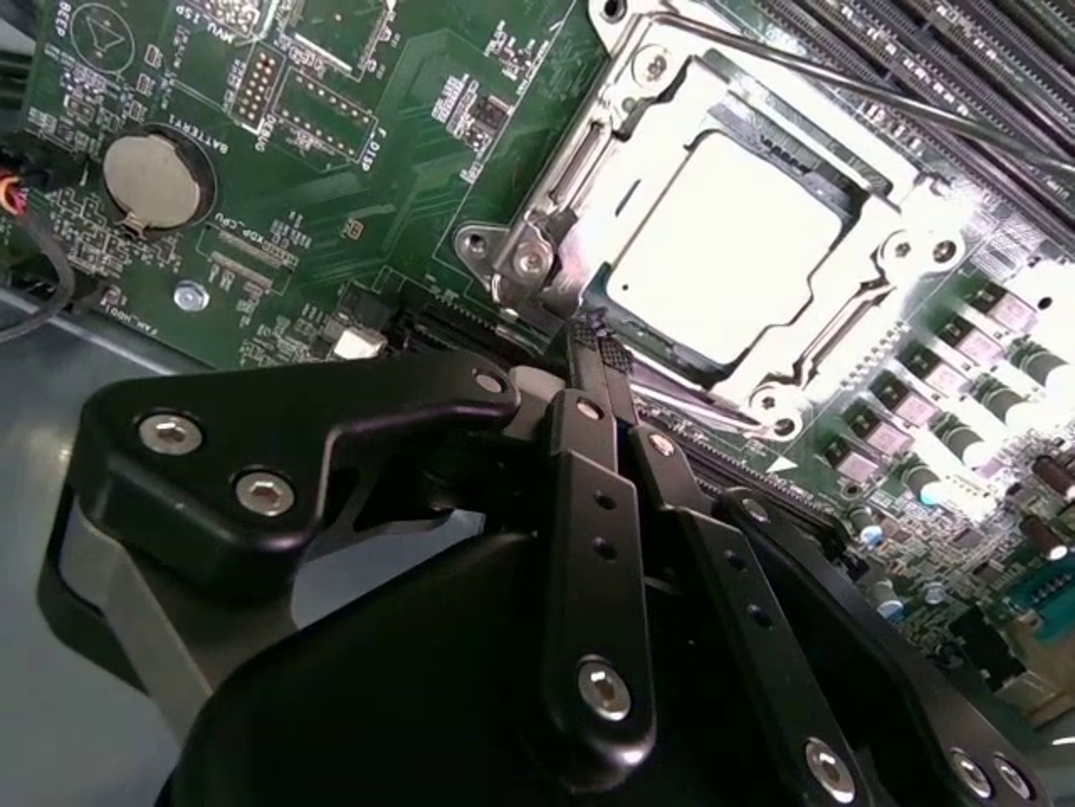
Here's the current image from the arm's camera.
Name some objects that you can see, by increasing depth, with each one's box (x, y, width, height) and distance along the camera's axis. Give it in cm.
green motherboard: [25, 0, 1050, 651]; 14.3 cm
black RAM slot: [761, 0, 314, 252]; 14.4 cm
black RAM slot: [386, 284, 160, 84]; 15.5 cm
cylindrical capacitor: [1018, 348, 57, 54]; 16.1 cm
cylindrical capacitor: [981, 387, 59, 43]; 16.6 cm
cylindrical capacitor: [942, 425, 51, 44]; 17.3 cm
cylindrical capacitor: [1031, 456, 44, 43]; 17.7 cm
cylindrical capacitor: [902, 464, 45, 42]; 17.7 cm
black RAM slot: [680, 440, 170, 120]; 18.1 cm
cylindrical capacitor: [848, 506, 36, 42]; 18.5 cm
cylindrical capacitor: [1020, 516, 48, 46]; 18.7 cm
cylindrical capacitor: [867, 578, 37, 42]; 20.0 cm
cylindrical capacitor: [922, 582, 25, 25]; 20.5 cm

